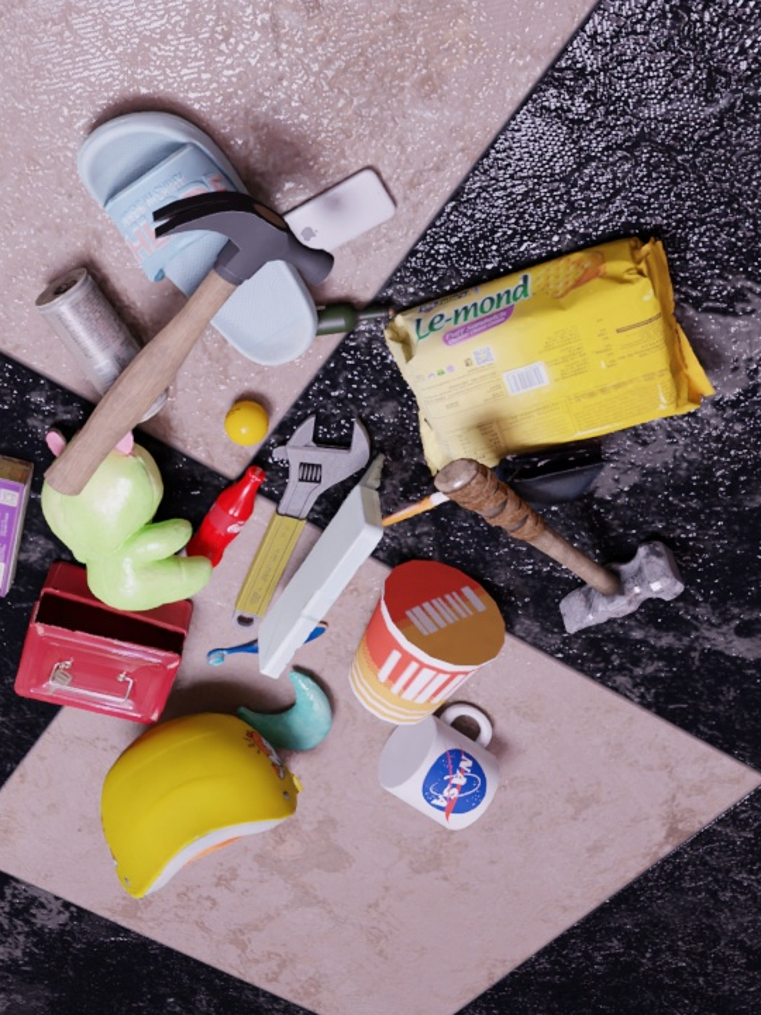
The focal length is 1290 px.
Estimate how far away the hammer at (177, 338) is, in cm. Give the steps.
Edge pixels: (45, 485), (318, 249)
Physical size across the line of sight ≈ 29.1 cm
Size in the image = √((318 - 45)² + (485 - 249)²) = 361 px
Depth = focal length × physical size / size in the image = 1290 × 29.1 / 361 = 104.0 cm
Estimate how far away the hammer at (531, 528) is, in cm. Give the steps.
Edge pixels: (435, 478), (683, 590)
Physical size across the line of sight ≈ 23.7 cm
Size in the image = √((683 - 435)² + (590 - 478)²) = 272 px
Depth = focal length × physical size / size in the image = 1290 × 23.7 / 272 = 112.4 cm
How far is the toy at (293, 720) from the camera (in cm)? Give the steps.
Edge pixels: (262, 736), (325, 692)
Physical size across the line of sight ≈ 8.2 cm
Size in the image = √((325 - 262)² + (736 - 692)²) = 77 px
Depth = focal length × physical size / size in the image = 1290 × 8.2 / 77 = 137.4 cm
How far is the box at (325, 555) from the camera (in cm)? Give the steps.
Edge pixels: (379, 496), (259, 670)
Physical size across the line of sight ≈ 19.4 cm
Size in the image = √((379 - 259)² + (670 - 496)²) = 211 px
Depth = focal length × physical size / size in the image = 1290 × 19.4 / 211 = 118.6 cm
